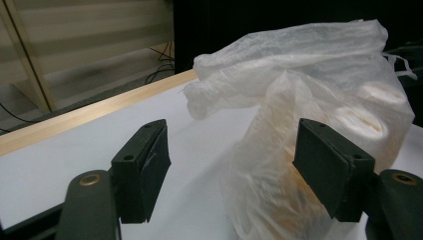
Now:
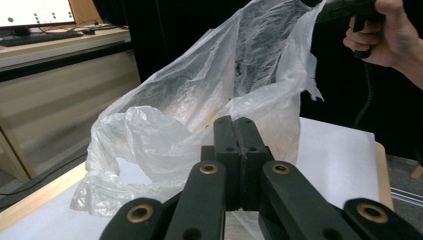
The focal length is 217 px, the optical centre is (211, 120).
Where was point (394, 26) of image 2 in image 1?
out of view
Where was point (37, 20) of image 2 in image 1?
out of view
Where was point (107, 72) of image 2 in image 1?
[140, 17]
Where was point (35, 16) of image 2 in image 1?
out of view
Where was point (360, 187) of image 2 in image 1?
out of view
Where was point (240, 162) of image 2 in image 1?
on the gripper
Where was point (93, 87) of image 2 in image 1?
[124, 31]
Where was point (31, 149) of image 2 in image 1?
[55, 82]
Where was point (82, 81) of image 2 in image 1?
[113, 21]
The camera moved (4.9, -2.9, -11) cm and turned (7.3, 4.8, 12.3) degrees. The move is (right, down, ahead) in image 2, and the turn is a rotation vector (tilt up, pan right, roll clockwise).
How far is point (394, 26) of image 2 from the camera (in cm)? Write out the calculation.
In image 1: out of view, so can't triangulate
Depth by eye ≈ 32.3 cm
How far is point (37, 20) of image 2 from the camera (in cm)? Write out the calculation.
In image 1: out of view, so can't triangulate
Depth by eye ≈ 150.6 cm
